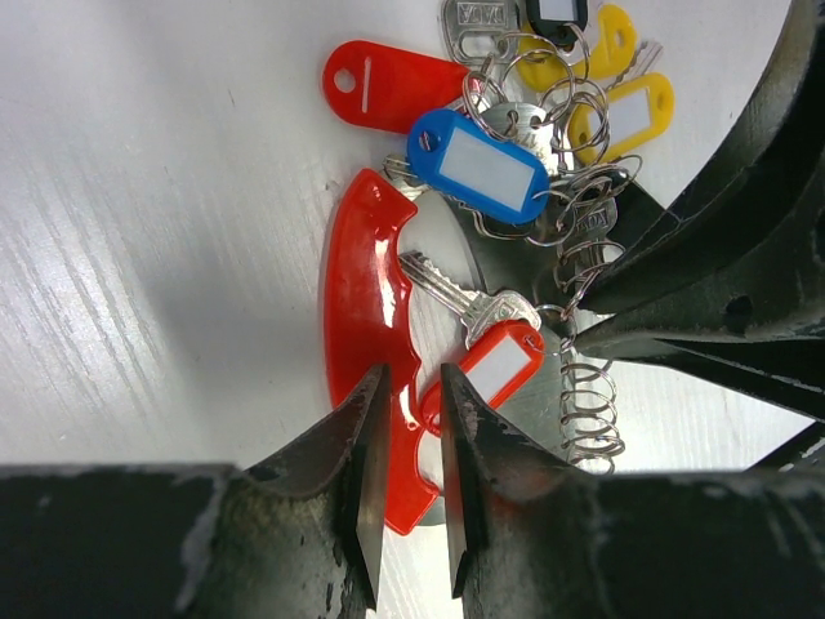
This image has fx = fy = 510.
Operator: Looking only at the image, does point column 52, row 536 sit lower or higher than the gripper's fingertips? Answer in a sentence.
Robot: Point column 52, row 536 is lower in the image.
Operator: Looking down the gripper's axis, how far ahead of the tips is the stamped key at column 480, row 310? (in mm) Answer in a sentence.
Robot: The stamped key at column 480, row 310 lies ahead of the gripper tips, along the gripper axis, by 23 mm.
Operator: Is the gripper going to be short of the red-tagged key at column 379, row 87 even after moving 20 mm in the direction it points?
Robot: yes
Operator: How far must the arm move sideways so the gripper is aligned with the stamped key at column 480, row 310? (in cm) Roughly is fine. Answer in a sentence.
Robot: In the left-right direction, the stamped key at column 480, row 310 is displaced from the claw by 2 cm to the right.
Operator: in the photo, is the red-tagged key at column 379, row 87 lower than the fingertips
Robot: No.
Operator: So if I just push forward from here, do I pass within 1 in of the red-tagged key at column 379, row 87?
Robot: no
